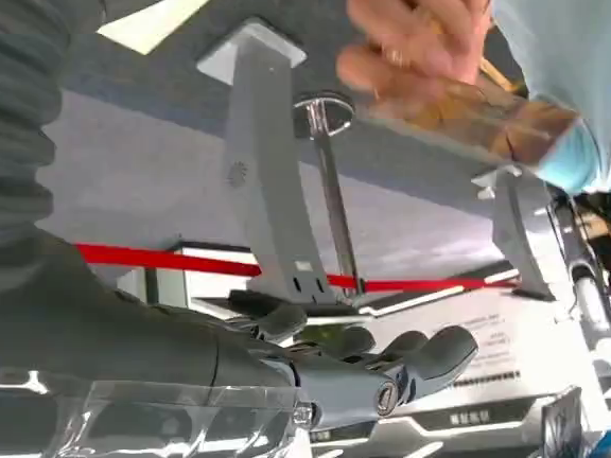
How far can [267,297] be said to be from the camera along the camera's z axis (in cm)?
122.5

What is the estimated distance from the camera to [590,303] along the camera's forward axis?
4.320ft

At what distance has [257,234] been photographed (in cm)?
129.3

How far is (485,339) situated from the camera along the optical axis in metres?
4.27
